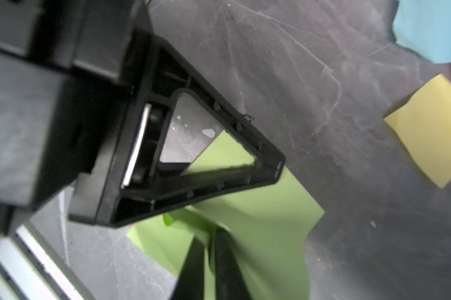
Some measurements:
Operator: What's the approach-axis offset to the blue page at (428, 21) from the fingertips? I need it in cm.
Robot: About 16.7 cm along the axis.
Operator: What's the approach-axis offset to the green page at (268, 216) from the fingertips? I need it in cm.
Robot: About 1.1 cm along the axis.
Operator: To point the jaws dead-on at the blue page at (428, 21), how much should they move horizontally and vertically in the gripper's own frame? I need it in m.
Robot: Move the gripper 0.227 m to the right and 0.087 m up.
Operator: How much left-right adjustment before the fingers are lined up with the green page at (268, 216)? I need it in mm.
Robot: My estimate is 33 mm to the right.
